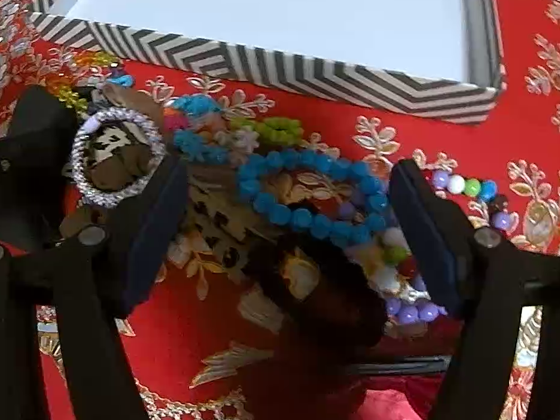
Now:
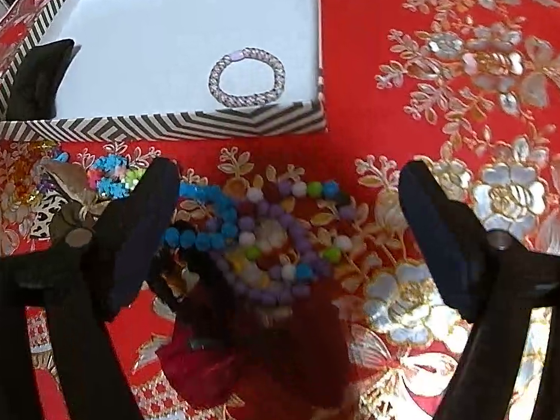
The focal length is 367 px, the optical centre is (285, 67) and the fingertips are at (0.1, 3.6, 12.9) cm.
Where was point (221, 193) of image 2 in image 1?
[367, 172]
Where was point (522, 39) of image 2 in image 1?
out of view
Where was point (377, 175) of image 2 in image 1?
[528, 183]
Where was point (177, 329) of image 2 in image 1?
[280, 340]
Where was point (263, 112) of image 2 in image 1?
[437, 87]
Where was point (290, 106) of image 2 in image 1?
[472, 89]
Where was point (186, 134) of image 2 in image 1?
[318, 89]
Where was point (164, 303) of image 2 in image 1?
[269, 301]
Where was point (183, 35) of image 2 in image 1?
out of view
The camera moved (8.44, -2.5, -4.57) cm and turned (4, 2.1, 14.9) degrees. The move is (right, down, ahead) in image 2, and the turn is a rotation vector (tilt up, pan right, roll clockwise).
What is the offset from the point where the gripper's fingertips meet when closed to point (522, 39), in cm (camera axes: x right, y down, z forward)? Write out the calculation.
In image 1: out of view, so can't triangulate
Depth: about 24.2 cm
Right of the camera: about 18.4 cm
Down from the camera: about -2.2 cm
From the fingertips = (right, down, depth) - fingertips = (18.4, -2.2, 24.2) - (0.1, 3.6, 12.9) = (18.3, -5.8, 11.3) cm
Between the fingers? no
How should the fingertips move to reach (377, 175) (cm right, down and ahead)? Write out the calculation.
In image 1: (528, 183)
Lens distortion: too large to triangulate
Depth: about 20.7 cm
Right of the camera: about 5.5 cm
Down from the camera: about 6.4 cm
From the fingertips = (right, down, depth) - fingertips = (5.5, 6.4, 20.7) - (0.1, 3.6, 12.9) = (5.4, 2.8, 7.8) cm
Between the fingers? no
